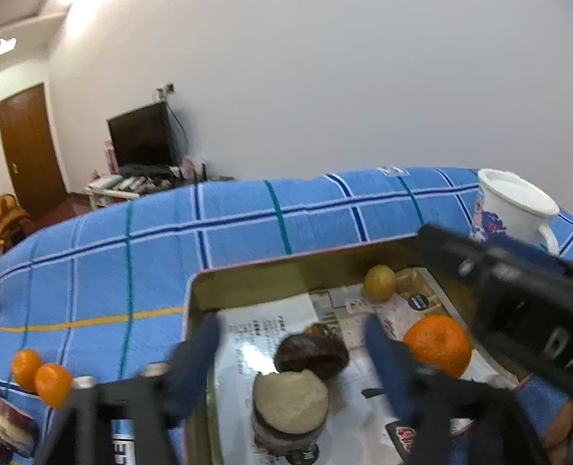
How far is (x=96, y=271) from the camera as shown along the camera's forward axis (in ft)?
0.696

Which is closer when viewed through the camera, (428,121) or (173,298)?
(173,298)

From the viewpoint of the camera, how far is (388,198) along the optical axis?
0.268m

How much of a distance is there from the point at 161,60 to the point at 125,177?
0.971 meters

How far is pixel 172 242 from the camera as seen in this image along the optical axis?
0.767 ft

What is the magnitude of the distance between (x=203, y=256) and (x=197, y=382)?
0.163 m

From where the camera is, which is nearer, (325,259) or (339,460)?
(339,460)

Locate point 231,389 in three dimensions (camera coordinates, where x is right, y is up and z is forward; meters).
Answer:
(-0.036, -0.100, 0.142)

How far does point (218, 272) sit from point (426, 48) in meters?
1.174

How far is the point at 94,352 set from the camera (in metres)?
0.158

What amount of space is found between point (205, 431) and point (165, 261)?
16.0 cm

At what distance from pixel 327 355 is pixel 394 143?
1.133m

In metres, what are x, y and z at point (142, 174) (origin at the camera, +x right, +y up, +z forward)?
(-1.066, 0.452, 1.691)

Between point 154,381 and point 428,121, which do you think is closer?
point 154,381

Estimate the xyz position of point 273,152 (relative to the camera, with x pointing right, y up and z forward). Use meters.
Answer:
(-0.070, 0.429, 1.349)

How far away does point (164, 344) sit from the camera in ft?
0.565

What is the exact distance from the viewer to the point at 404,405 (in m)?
0.060

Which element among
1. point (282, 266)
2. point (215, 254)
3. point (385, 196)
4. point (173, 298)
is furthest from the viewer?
point (385, 196)

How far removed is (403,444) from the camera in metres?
0.098

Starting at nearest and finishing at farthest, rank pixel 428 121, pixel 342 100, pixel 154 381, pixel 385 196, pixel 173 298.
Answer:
pixel 154 381 → pixel 173 298 → pixel 385 196 → pixel 428 121 → pixel 342 100

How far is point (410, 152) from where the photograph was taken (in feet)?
3.386

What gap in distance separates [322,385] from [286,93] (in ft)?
4.238

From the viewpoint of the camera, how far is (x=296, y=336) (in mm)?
134
